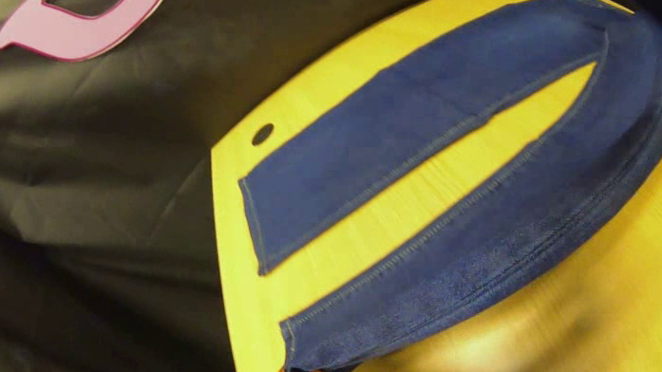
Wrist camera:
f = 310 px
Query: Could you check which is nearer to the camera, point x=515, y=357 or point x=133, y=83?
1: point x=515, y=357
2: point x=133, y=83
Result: 1: point x=515, y=357
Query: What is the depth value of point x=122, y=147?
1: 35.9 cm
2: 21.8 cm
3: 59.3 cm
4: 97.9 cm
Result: 3: 59.3 cm
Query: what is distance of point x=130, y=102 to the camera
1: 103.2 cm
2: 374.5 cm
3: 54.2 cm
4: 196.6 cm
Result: 3: 54.2 cm
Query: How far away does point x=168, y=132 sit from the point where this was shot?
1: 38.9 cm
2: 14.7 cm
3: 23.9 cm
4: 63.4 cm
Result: 4: 63.4 cm
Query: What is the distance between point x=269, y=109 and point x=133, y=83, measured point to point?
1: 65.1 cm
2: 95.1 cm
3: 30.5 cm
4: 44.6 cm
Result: 3: 30.5 cm
